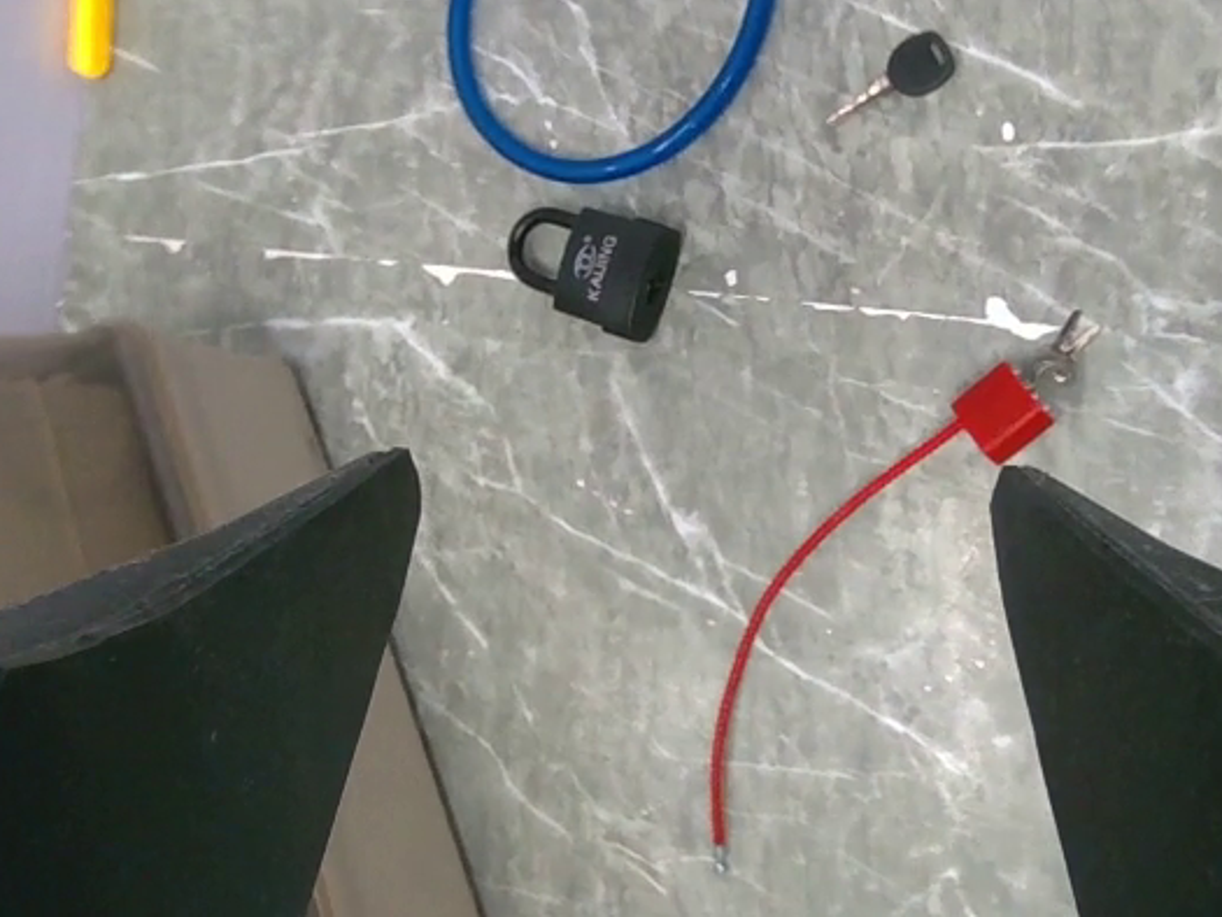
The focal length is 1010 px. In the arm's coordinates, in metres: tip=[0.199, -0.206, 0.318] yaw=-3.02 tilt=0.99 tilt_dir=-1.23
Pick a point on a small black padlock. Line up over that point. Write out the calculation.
Small black padlock: pixel (606, 287)
Spot straight below the gripper: (962, 447)
Error right in the picture ~ -0.161 m
Error up in the picture ~ 0.074 m
Picture right, in the arm's axes = (cos(yaw), sin(yaw)) = (cos(-3.02), sin(-3.02)) = (-0.993, -0.121)
Picture up, in the arm's axes = (-sin(yaw), cos(yaw)) = (0.121, -0.993)
Move = error right * picture right + error up * picture up = -0.161 * (-0.993, -0.121) + 0.074 * (0.121, -0.993) = (0.169, -0.054) m
Goal = tip + move = (0.199, -0.206) + (0.169, -0.054) = (0.368, -0.260) m
Distance to move = sqrt(0.169**2 + (-0.054)**2) = 0.177 m
Lined up before the move (within 0.02 m)? 0.177 >= 0.02, so no
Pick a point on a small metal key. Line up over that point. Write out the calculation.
Small metal key: pixel (922, 57)
Spot straight below the gripper: (962, 447)
Error right in the picture ~ -0.015 m
Error up in the picture ~ 0.176 m
Picture right, in the arm's axes = (cos(yaw), sin(yaw)) = (cos(-3.02), sin(-3.02)) = (-0.993, -0.121)
Picture up, in the arm's axes = (-sin(yaw), cos(yaw)) = (0.121, -0.993)
Move = error right * picture right + error up * picture up = -0.015 * (-0.993, -0.121) + 0.176 * (0.121, -0.993) = (0.036, -0.173) m
Goal = tip + move = (0.199, -0.206) + (0.036, -0.173) = (0.235, -0.379) m
Distance to move = sqrt(0.036**2 + (-0.173)**2) = 0.177 m
Lined up before the move (within 0.02 m)? 0.177 >= 0.02, so no
